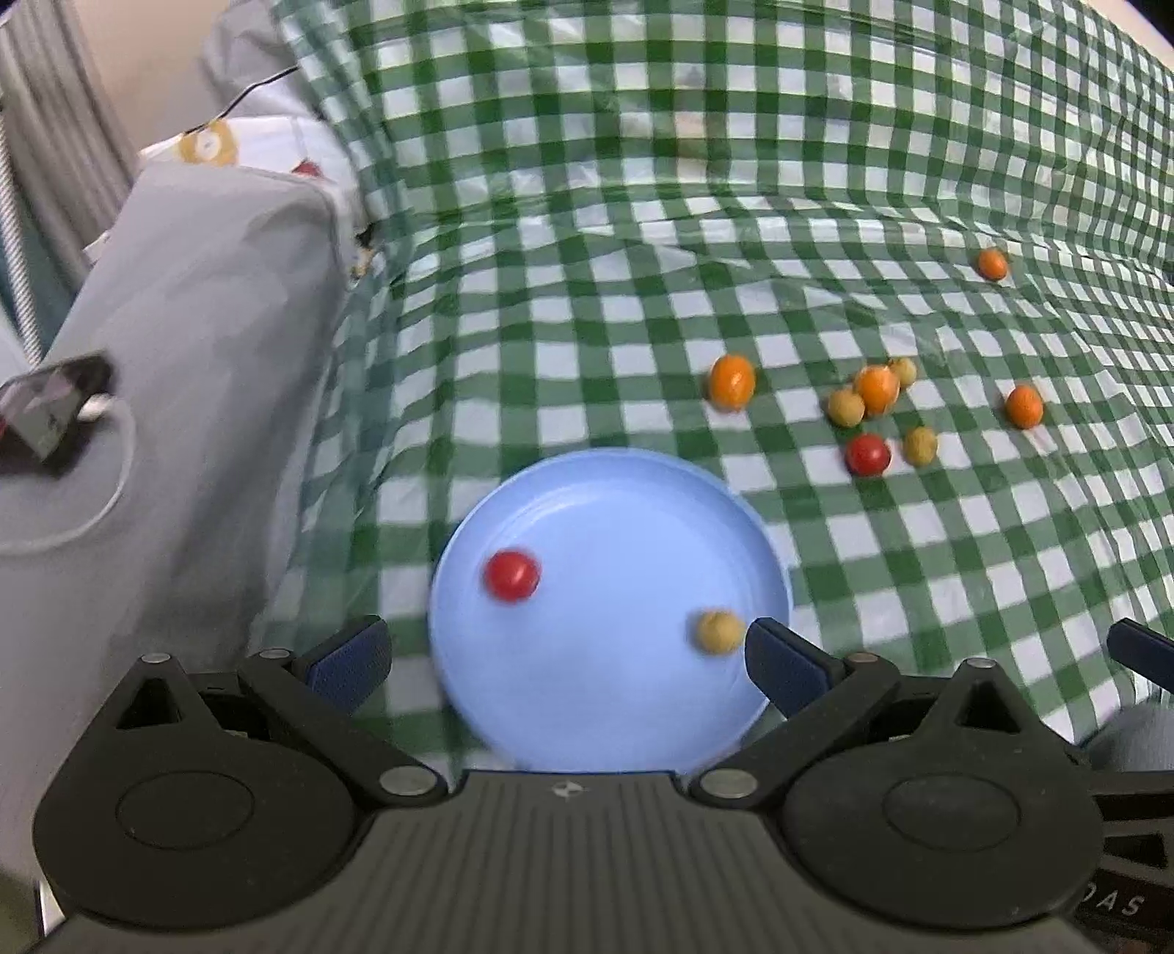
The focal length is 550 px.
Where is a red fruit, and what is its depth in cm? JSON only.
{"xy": [511, 575], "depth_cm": 29.6}
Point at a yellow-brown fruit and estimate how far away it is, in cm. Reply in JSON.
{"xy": [717, 632], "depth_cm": 27.6}
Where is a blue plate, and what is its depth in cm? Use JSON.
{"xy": [624, 704], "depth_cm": 27.3}
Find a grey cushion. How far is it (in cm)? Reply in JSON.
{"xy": [205, 352], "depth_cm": 27.5}
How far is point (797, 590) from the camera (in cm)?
30.3
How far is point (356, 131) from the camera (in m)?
0.413
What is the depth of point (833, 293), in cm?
43.9
